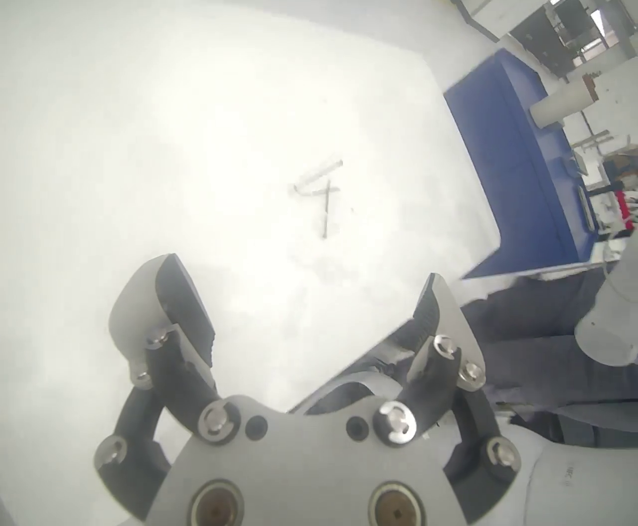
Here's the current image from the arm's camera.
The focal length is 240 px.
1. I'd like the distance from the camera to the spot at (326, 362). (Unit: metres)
roughly 0.319 metres
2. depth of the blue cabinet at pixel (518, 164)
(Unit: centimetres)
roughly 64.3 centimetres
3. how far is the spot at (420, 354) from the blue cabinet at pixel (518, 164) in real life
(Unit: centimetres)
roughly 84.7 centimetres
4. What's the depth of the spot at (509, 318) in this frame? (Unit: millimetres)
roughly 723 millimetres
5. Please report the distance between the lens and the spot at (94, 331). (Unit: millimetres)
roughly 209 millimetres
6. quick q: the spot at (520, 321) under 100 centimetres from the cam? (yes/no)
yes
